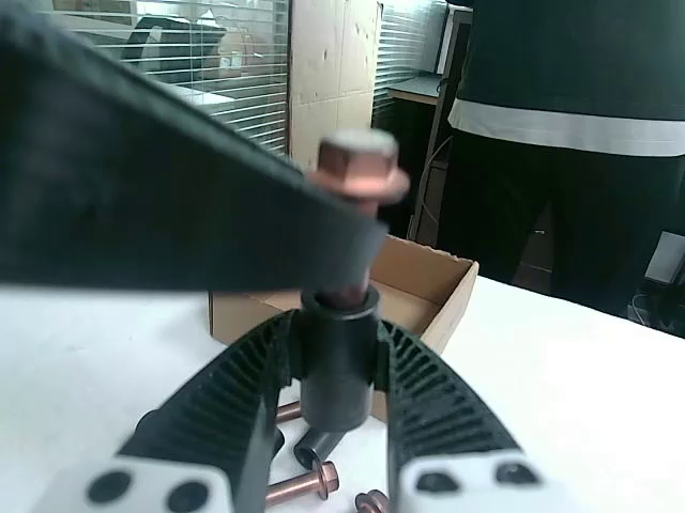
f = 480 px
Input: Pixel [261, 426] or the black sleeve near [339, 369], farther from camera?
Output: black sleeve near [339, 369]
Input: Tell me if pixel [285, 392] is farther away than pixel [407, 403]. Answer yes or no.
Output: yes
Input: What's the depth of pixel [279, 30] in this frame (millimeters)? Roughly is fine. Number only.
Output: 1438
Input: is pixel [19, 431] further away than 200 mm from cam
Answer yes or no.
Output: yes
